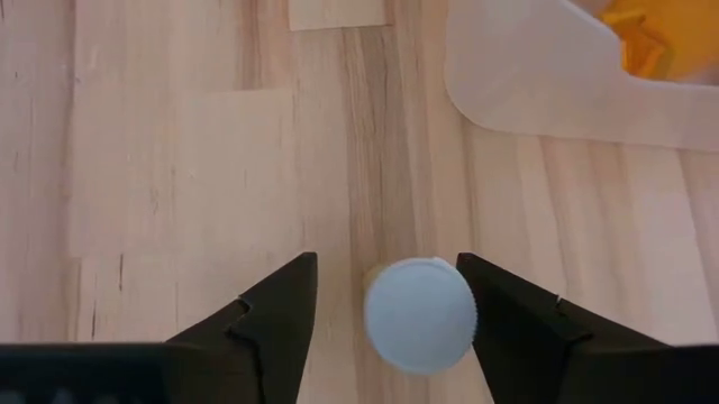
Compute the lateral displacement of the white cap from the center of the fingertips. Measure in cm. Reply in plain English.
Roughly 0.3cm right.
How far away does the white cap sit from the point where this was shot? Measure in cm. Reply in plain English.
8.0cm or so.
